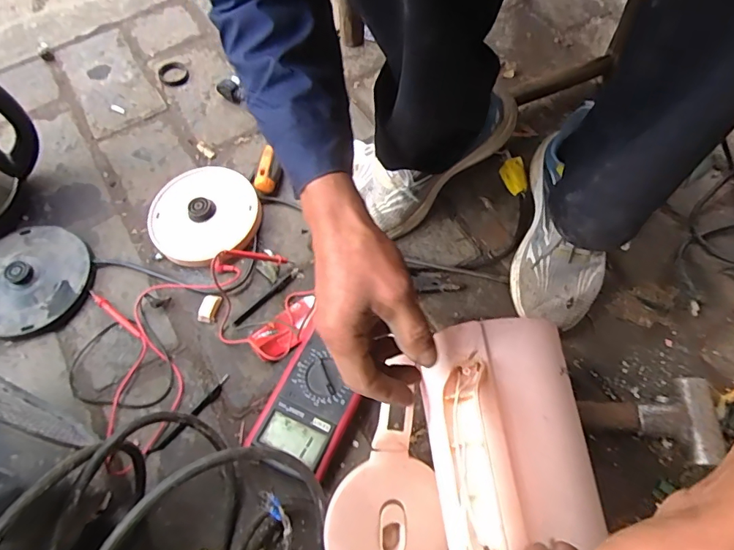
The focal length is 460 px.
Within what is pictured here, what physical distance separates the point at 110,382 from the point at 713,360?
2.369 ft

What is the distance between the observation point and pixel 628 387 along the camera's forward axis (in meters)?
0.529

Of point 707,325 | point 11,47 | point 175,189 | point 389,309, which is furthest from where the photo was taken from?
point 11,47

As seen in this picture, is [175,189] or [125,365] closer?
[125,365]

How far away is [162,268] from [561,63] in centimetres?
70.6

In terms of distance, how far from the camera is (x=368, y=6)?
0.319m

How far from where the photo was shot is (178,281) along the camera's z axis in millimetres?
599

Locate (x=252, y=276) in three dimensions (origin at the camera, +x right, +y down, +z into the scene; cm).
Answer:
(-14.6, 0.3, 59.3)

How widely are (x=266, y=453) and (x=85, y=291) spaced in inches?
14.17

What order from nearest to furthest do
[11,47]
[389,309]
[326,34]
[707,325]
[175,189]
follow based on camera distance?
[389,309]
[326,34]
[707,325]
[175,189]
[11,47]

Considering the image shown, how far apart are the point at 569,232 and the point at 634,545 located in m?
0.313

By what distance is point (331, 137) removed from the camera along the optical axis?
33.3 centimetres

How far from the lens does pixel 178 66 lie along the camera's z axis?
765 millimetres

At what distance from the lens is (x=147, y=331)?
573 millimetres

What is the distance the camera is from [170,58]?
776mm

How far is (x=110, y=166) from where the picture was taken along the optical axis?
681 millimetres

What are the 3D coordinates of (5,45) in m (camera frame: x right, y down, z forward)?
(-0.612, -0.389, 0.796)

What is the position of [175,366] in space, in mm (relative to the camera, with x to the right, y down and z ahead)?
(-227, 108, 551)

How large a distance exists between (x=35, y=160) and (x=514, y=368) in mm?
692

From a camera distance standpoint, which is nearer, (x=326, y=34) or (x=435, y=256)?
(x=326, y=34)

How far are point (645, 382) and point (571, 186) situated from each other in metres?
0.263

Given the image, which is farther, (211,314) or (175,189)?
(175,189)

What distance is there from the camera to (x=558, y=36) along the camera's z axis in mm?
791
